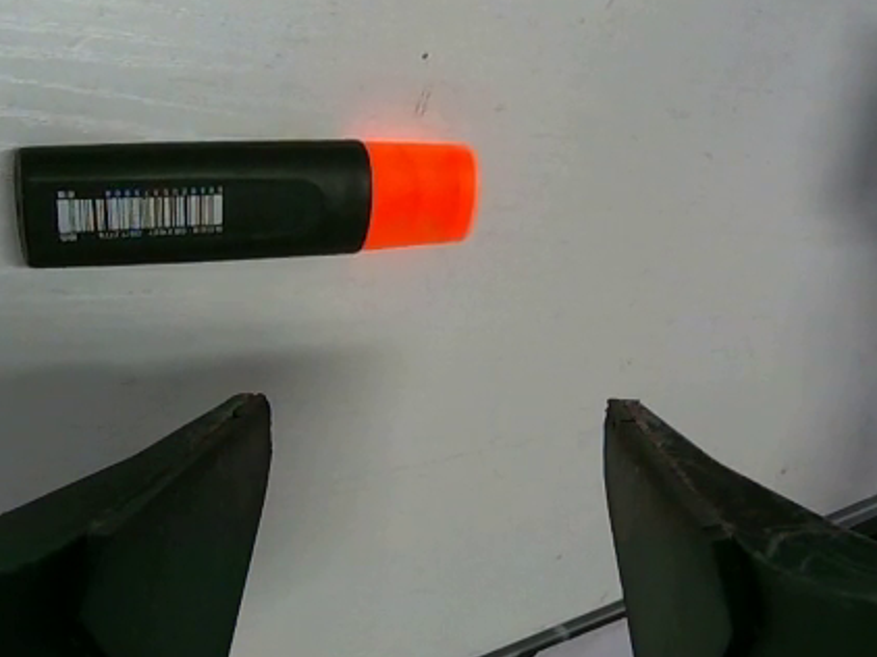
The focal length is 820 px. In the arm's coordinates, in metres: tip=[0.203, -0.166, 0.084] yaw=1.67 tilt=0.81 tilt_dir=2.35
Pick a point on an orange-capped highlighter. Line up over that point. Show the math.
Orange-capped highlighter: pixel (156, 202)
Where the gripper would land: (255, 299)
Gap right in the image ≈ -0.024 m
Gap up in the image ≈ 0.032 m
Image right, in the arm's axes = (cos(yaw), sin(yaw)) = (cos(1.67), sin(1.67)) = (-0.099, 0.995)
Image up, in the arm's axes = (-sin(yaw), cos(yaw)) = (-0.995, -0.099)
Move = gap right · image right + gap up · image up = -0.024 · (-0.099, 0.995) + 0.032 · (-0.995, -0.099) = (-0.029, -0.027) m
New position = tip + move = (0.203, -0.166) + (-0.029, -0.027) = (0.174, -0.193) m
Distance to move = √((-0.029)² + (-0.027)²) = 0.040 m
Lined up before moving (within 0.02 m)? 0.040 ≥ 0.02, so no
